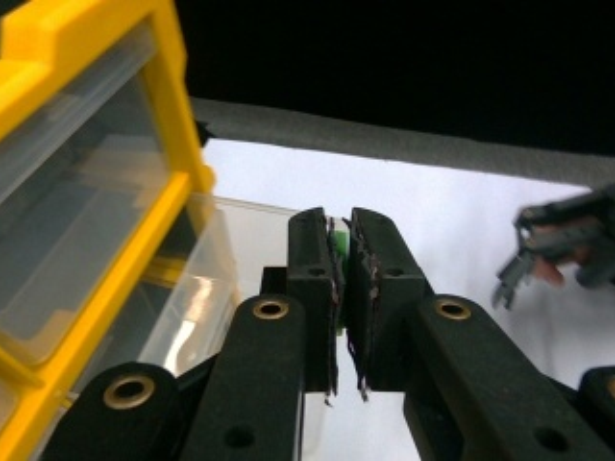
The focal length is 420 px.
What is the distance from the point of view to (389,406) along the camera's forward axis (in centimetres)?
34.9

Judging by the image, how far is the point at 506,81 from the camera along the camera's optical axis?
120.4 cm

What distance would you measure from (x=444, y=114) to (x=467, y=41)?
23.9 centimetres

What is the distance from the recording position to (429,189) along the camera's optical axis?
517 mm

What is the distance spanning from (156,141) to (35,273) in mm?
86

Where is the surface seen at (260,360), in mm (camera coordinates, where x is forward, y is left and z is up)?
(61, 7, -19)

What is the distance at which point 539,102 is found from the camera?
4.026 feet

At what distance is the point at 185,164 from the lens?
21.9 cm

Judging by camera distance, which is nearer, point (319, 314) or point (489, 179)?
point (319, 314)

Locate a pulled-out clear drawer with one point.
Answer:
[212,275]

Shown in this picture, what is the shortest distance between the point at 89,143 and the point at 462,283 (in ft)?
1.222

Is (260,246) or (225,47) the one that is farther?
(225,47)

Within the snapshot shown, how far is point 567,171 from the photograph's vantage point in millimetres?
1294

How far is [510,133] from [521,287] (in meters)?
1.057

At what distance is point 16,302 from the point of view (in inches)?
5.42

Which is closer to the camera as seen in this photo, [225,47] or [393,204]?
[393,204]

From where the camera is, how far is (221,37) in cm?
132.3

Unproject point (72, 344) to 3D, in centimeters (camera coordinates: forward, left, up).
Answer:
(15.9, 9.2, -4.5)
